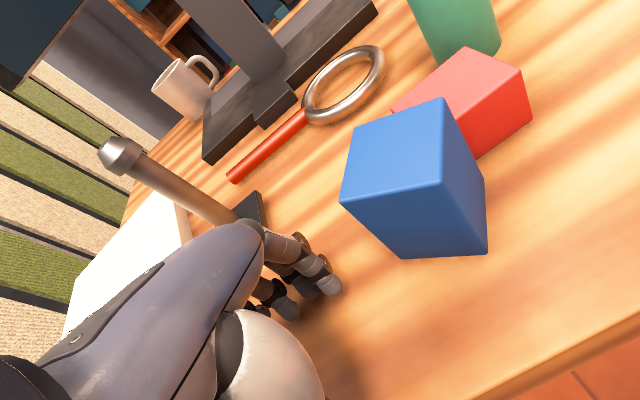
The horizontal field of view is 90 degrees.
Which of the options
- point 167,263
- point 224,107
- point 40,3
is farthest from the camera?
point 224,107

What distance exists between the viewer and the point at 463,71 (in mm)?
191

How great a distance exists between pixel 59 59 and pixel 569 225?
198.2 cm

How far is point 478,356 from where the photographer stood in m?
0.146

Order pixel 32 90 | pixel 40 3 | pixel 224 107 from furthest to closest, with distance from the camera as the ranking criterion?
pixel 32 90 > pixel 224 107 > pixel 40 3

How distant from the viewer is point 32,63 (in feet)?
1.275

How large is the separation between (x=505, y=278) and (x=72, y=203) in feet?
4.155

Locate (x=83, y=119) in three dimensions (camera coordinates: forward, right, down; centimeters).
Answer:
(122.5, -90.8, -30.9)

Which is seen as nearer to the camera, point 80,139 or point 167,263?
point 167,263

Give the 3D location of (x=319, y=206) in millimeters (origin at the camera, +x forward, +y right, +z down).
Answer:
(269, 0, 5)

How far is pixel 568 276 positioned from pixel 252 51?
0.429 meters

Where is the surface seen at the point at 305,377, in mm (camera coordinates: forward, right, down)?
(99, -4, 55)

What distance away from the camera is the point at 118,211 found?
107.5cm

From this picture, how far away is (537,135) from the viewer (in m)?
0.184

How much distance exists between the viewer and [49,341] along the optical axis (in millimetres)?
689

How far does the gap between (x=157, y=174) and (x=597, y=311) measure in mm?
271

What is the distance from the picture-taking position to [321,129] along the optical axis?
333mm

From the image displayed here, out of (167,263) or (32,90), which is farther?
(32,90)

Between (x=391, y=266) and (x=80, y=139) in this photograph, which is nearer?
(x=391, y=266)

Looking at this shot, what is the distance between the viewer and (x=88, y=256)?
38.30 inches

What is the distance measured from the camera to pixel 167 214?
409mm

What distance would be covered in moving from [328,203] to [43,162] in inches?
43.20

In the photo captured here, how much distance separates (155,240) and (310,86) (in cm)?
26.1
